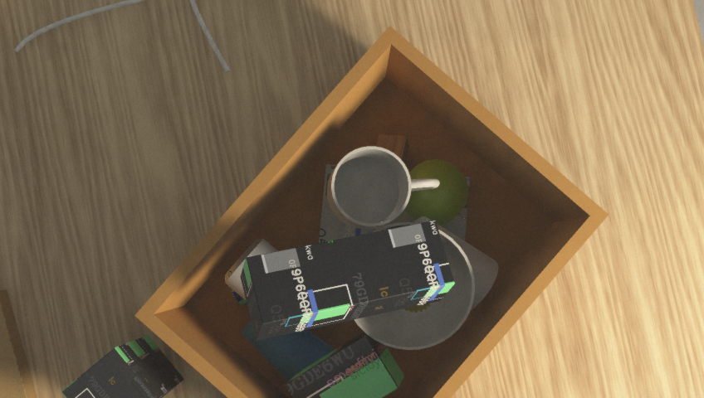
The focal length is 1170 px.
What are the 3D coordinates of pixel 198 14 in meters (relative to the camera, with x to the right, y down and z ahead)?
(-0.189, -0.227, 1.436)

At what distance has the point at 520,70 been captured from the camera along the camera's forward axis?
143.8cm

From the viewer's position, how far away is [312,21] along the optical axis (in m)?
1.441

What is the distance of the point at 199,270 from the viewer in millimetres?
1272

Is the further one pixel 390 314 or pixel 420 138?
pixel 420 138

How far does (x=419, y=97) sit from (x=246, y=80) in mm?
219

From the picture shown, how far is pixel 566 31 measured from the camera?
1.440 metres

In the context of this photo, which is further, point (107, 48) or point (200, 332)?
point (107, 48)

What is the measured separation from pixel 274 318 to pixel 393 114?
383 mm

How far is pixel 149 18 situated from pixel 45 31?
0.422 ft

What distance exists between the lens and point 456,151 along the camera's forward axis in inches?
56.29

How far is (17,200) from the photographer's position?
56.30 inches

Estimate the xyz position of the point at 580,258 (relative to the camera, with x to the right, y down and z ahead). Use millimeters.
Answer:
(279, 72, 1426)

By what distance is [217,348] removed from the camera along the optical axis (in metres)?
1.325

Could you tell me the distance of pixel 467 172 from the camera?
4.686 feet

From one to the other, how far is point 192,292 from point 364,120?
295 millimetres
